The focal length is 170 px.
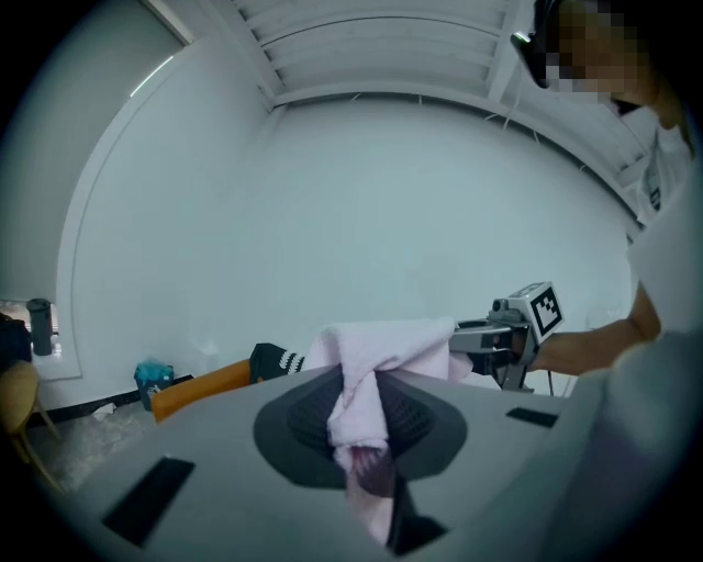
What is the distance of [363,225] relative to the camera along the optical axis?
88.8 cm

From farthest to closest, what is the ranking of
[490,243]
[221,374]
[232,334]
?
[232,334]
[490,243]
[221,374]

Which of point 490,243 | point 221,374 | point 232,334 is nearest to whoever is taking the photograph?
point 221,374

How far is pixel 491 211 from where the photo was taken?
0.775m

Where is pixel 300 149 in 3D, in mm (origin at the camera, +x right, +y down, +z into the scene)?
(-385, -993, 1032)

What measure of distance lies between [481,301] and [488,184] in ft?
2.438

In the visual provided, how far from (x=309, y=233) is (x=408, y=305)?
682mm

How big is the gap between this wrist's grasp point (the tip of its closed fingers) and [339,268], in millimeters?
786

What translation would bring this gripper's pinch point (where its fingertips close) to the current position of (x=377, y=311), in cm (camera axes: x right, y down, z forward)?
(12.4, 10.2, 71.9)

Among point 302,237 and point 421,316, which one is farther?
point 302,237

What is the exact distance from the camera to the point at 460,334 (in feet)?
0.600

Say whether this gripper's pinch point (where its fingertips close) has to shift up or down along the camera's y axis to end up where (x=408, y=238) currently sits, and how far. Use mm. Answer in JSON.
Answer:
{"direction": "up", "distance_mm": 278}

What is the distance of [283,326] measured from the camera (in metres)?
0.901

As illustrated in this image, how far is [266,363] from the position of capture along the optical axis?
0.816 metres

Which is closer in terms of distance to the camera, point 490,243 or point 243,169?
point 490,243

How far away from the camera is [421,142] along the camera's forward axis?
2.904ft

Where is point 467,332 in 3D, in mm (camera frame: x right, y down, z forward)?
(148, 66, 182)

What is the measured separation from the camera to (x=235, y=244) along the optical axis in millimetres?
1017

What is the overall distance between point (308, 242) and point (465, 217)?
3.005ft

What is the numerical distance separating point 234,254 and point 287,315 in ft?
1.969

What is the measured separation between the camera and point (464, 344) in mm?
177

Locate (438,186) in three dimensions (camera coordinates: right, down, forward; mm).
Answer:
(521, -566, 842)

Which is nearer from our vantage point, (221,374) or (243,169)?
(221,374)

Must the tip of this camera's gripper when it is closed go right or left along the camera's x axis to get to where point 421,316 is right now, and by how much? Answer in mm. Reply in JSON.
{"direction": "right", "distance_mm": 345}

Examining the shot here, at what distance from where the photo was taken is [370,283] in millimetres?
849

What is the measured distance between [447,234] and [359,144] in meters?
0.846

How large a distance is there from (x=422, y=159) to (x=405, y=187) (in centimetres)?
26.1
